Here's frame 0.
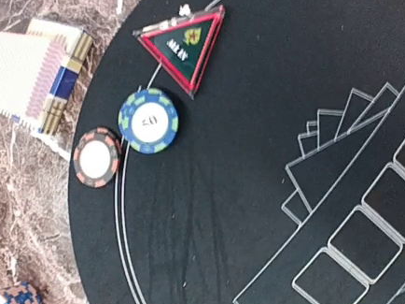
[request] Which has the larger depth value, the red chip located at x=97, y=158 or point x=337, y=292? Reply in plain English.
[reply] Farther: the red chip located at x=97, y=158
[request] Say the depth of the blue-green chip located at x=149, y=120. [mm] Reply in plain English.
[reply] Around 214 millimetres.
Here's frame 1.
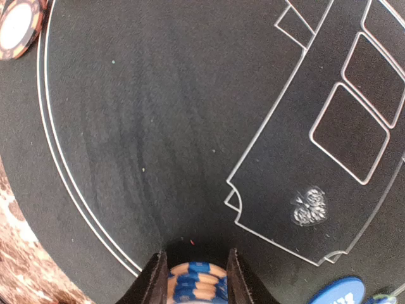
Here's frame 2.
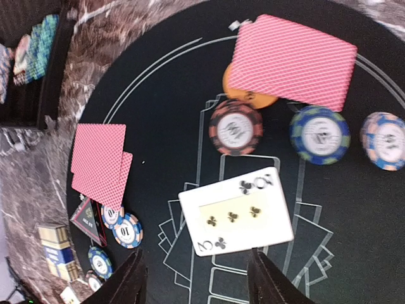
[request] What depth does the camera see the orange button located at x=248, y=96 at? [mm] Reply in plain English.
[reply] 167 millimetres from the camera.
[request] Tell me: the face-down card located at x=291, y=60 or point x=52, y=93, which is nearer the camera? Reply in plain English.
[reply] Closer: the face-down card located at x=291, y=60
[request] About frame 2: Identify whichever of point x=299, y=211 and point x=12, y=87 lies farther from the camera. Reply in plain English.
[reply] point x=12, y=87
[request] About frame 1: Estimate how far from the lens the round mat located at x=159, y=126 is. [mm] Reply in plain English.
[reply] Maybe 89 millimetres.
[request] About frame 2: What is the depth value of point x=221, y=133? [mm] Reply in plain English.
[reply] It's 168 millimetres away.
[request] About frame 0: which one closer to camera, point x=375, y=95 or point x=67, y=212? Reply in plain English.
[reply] It looks like point x=375, y=95 is nearer.
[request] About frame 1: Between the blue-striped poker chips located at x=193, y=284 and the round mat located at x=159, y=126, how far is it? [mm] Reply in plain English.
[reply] It comes to 74 millimetres.
